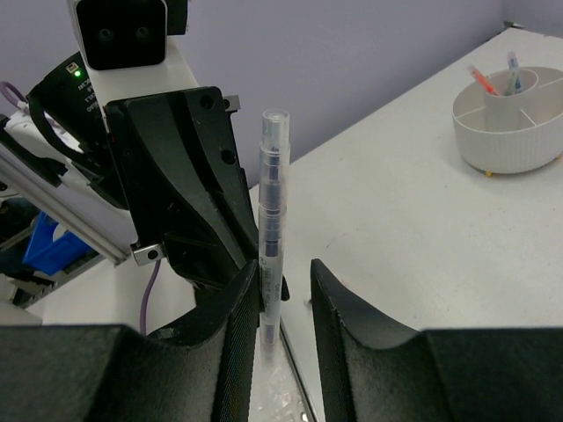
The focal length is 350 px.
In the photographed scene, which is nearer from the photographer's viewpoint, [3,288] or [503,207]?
[503,207]

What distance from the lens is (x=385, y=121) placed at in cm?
71.7

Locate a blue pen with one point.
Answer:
(512, 66)

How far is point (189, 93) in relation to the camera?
0.181 metres

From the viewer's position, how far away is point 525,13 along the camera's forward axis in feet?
2.370

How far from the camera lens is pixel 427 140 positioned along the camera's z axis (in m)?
0.627

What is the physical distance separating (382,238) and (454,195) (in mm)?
128

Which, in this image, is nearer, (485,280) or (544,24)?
(485,280)

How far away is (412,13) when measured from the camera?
709 mm

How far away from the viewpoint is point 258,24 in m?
0.630

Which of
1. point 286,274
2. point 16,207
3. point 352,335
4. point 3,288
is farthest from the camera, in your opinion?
point 3,288

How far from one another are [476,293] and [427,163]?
0.251 metres

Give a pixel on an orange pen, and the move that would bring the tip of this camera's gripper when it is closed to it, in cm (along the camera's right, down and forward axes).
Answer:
(483,79), offset (26.1, -20.1, 30.7)

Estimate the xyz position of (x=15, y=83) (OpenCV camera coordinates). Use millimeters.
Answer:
(-452, -221, 566)

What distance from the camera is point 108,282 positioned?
0.763 meters

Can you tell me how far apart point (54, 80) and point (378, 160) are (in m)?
0.534

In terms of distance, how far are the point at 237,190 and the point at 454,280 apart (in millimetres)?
369

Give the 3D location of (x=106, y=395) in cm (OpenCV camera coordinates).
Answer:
(-1.7, 1.7, 3.2)

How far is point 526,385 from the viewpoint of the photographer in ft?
0.098
